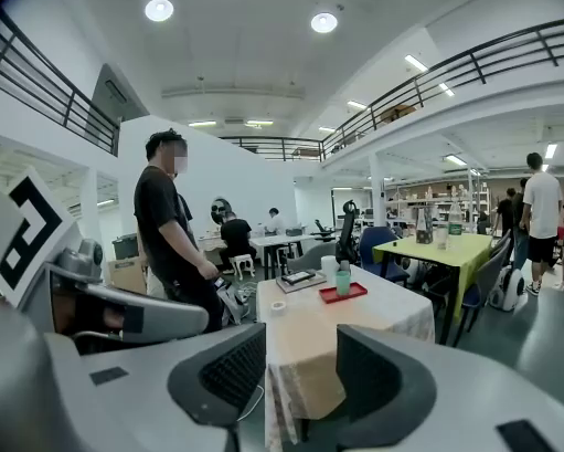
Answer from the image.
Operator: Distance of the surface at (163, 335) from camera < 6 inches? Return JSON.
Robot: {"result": true}
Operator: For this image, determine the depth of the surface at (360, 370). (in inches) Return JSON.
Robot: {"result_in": 2.6}
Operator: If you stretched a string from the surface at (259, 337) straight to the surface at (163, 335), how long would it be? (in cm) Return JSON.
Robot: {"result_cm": 7.0}
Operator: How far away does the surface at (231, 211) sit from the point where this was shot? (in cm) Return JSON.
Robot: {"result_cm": 280.0}
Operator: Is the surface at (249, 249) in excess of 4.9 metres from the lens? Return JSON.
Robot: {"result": false}
